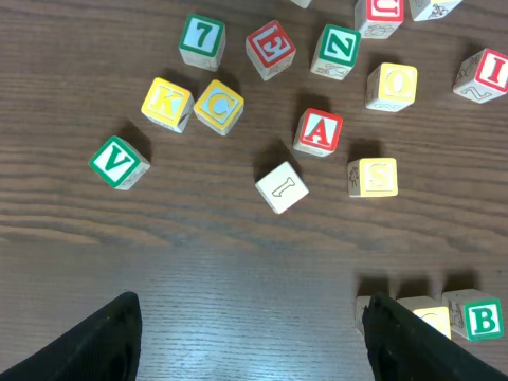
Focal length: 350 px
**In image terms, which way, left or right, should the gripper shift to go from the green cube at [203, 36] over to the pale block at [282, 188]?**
right

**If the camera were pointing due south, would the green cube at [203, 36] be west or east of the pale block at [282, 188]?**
east

